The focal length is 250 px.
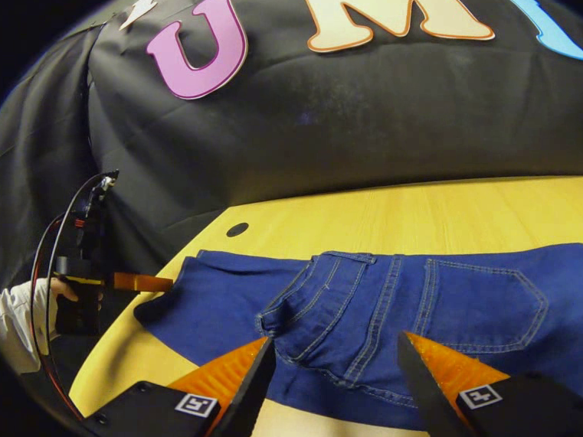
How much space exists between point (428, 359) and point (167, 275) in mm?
548

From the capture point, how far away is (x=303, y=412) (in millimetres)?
143

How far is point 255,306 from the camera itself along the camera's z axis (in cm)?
29.3

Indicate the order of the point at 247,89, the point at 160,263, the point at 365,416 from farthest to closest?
1. the point at 160,263
2. the point at 247,89
3. the point at 365,416

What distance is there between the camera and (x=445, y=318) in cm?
16.1

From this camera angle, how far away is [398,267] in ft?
0.792

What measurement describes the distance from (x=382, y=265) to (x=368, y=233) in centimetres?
13.0

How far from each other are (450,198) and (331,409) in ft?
1.382

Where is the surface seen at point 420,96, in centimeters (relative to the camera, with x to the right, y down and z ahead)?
(22.0, -26.1, 35.3)

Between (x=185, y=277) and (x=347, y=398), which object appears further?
(x=185, y=277)

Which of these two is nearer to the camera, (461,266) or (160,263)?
(461,266)

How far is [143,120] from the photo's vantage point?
0.592 m

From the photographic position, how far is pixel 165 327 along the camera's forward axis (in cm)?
31.1

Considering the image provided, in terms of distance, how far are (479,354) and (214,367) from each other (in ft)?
0.606

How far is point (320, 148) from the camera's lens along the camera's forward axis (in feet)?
1.653

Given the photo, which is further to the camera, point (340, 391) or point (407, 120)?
point (407, 120)

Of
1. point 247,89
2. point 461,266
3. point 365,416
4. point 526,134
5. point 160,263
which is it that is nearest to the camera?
point 365,416

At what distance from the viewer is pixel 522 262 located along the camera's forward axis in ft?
0.560

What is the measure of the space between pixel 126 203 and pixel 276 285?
82.4 centimetres

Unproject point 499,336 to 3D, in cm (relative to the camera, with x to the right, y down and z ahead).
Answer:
(16.0, 10.6, 11.9)

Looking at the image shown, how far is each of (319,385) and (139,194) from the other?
884 millimetres

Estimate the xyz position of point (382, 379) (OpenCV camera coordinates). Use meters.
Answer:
(0.063, 0.137, 0.137)

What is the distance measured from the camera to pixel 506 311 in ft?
0.440
